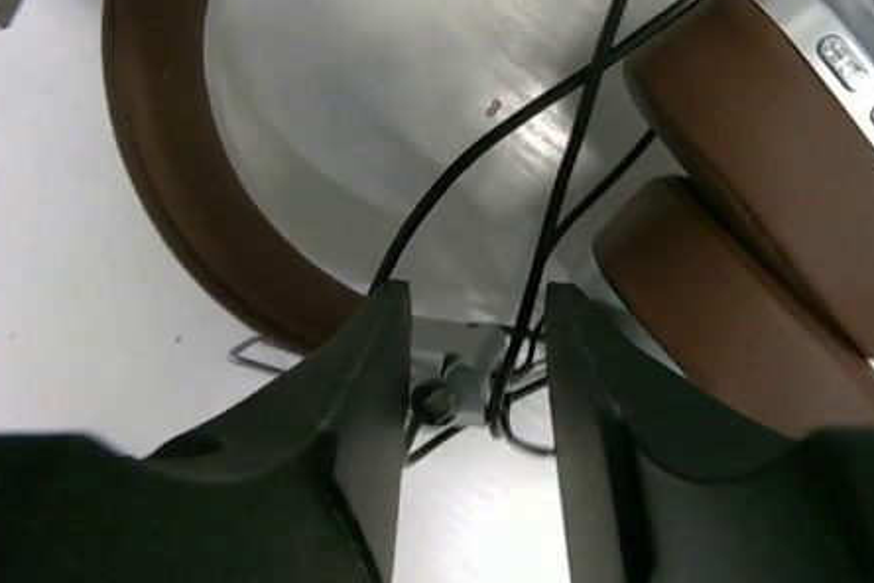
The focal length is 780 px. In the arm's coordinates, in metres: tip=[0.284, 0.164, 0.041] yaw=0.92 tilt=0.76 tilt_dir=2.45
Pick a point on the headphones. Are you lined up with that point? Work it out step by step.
Headphones: at (847, 152)
Spot straight below the gripper: (471, 242)
Gap right in the image ≈ 0.054 m
Gap up in the image ≈ 0.030 m
Image right, in the arm's axes = (cos(yaw), sin(yaw)) = (cos(0.92), sin(0.92)) = (0.606, 0.796)
Image up, in the arm's axes = (-sin(yaw), cos(yaw)) = (-0.796, 0.606)
Move = gap right × image right + gap up × image up = 0.054 × (0.606, 0.796) + 0.030 × (-0.796, 0.606) = (0.009, 0.061) m
New position = tip + move = (0.284, 0.164) + (0.009, 0.061) = (0.293, 0.225) m
Distance to move = √(0.009² + 0.061²) = 0.062 m
Lined up (within 0.02 m)? 0.062 ≥ 0.02, so no
